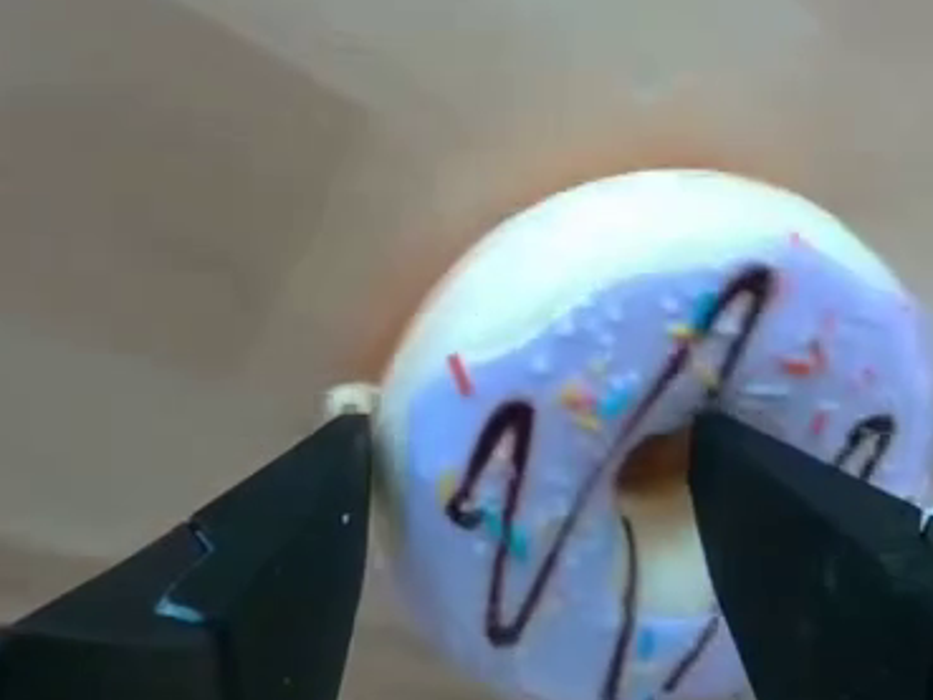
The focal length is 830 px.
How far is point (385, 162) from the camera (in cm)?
11.4
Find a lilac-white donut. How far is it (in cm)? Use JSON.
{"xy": [673, 294], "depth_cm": 9.6}
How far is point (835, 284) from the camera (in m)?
0.104
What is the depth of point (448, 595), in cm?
10.3
